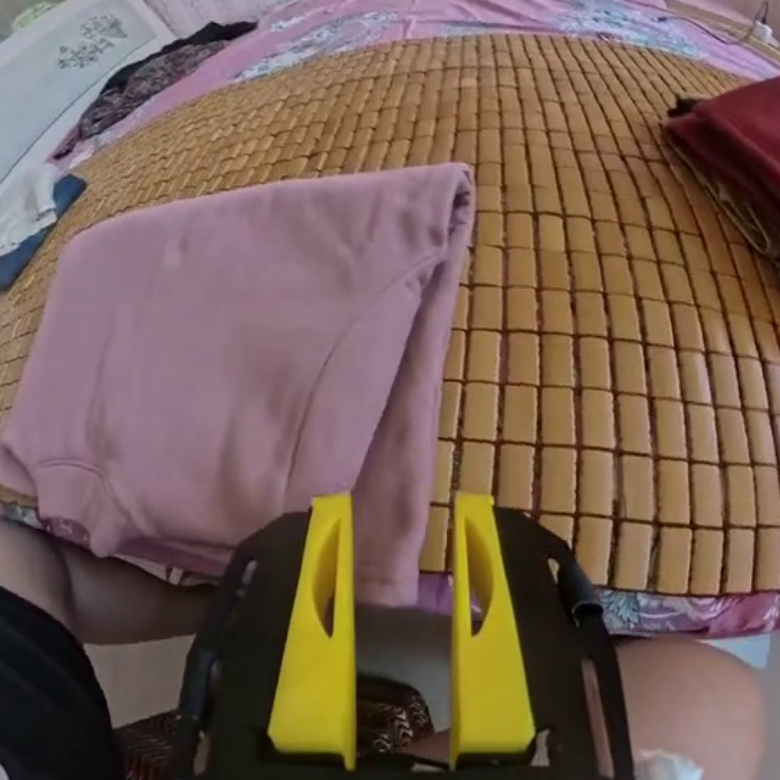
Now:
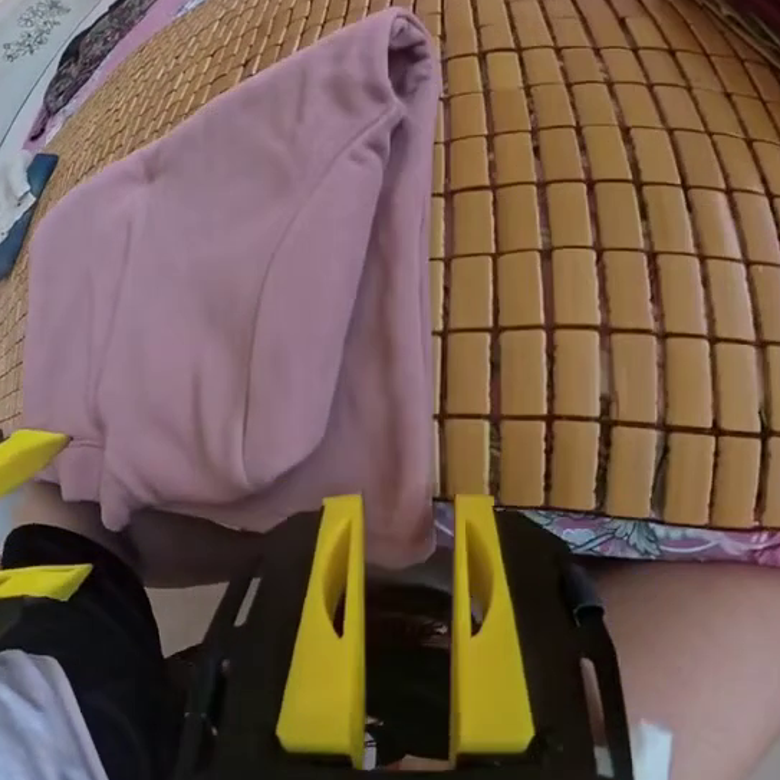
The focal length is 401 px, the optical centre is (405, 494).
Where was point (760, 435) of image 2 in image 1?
[722, 529]
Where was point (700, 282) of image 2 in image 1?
[682, 420]
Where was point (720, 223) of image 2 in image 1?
[698, 376]
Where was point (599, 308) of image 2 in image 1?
[612, 435]
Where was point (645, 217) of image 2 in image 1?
[647, 369]
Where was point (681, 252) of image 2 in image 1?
[669, 397]
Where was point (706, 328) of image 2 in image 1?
[685, 453]
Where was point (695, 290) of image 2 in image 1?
[678, 426]
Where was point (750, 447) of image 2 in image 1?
[714, 537]
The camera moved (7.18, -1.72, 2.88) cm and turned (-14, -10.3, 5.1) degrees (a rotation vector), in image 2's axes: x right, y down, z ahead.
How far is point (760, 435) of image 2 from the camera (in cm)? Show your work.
Same point in image 1: (722, 529)
Lens distortion: too large to triangulate
Depth ≈ 13.2 cm
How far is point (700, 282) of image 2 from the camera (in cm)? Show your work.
Same point in image 1: (682, 420)
Lens distortion: too large to triangulate
Depth ≈ 13.5 cm
